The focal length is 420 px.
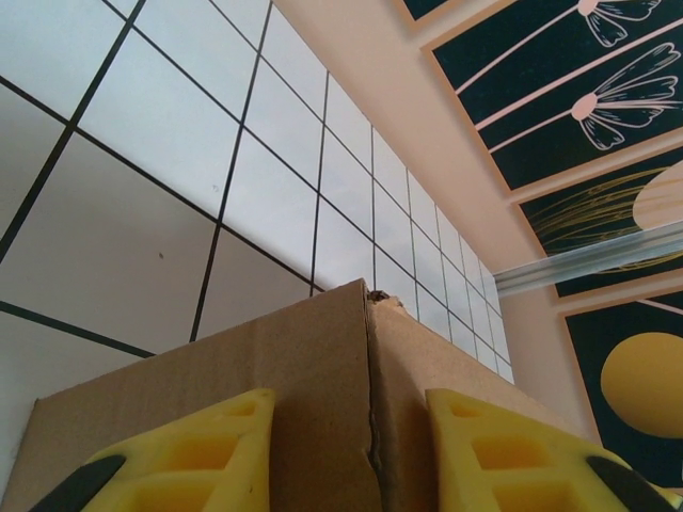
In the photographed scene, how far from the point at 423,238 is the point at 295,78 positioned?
28.9cm

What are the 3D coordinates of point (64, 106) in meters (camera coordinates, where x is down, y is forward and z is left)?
(-0.079, 0.218, 0.143)

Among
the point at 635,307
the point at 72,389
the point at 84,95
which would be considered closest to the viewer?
the point at 72,389

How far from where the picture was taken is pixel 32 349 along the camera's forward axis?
174 mm

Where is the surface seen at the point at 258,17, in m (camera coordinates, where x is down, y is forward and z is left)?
(-0.238, 0.413, 0.080)

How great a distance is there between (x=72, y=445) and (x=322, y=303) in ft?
0.370

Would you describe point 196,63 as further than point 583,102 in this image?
No

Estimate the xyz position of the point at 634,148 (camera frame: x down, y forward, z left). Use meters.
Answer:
(-0.165, 0.630, -0.445)

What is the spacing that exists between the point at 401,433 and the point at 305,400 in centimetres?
2.1

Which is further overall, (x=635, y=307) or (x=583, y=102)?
(x=635, y=307)

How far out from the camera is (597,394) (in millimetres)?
757

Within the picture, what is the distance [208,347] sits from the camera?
12.2 cm

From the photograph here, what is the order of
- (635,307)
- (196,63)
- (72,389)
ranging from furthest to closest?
(635,307), (196,63), (72,389)

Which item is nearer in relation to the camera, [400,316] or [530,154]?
[400,316]

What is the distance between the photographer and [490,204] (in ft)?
2.437

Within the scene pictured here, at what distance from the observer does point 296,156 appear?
1.289 ft

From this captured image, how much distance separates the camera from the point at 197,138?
0.960 ft

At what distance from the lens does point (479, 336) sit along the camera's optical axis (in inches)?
27.33

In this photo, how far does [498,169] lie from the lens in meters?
0.670

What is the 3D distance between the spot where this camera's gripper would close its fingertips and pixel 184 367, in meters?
0.058

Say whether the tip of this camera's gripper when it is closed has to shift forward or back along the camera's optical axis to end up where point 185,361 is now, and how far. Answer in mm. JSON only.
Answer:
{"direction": "forward", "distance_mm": 33}

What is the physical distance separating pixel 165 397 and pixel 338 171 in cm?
36.0

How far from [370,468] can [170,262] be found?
0.200 metres

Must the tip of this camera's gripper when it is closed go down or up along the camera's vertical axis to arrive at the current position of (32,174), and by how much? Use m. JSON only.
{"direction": "up", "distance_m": 0.073}

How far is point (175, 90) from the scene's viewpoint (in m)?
0.288

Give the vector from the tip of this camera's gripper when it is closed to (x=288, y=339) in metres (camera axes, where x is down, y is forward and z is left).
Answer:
(-0.015, 0.007, 0.014)

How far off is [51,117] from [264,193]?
6.01 inches
